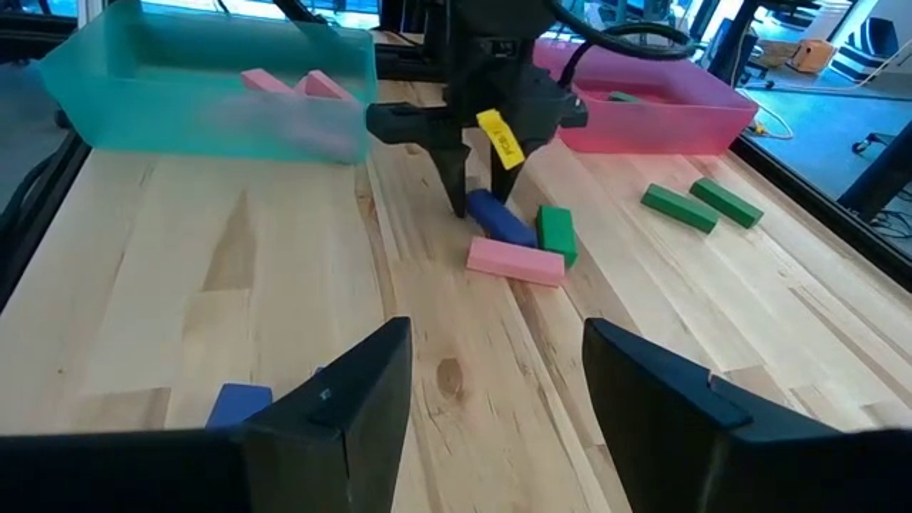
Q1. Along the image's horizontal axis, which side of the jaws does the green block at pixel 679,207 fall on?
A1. right

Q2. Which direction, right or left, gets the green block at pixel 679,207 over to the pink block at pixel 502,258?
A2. left

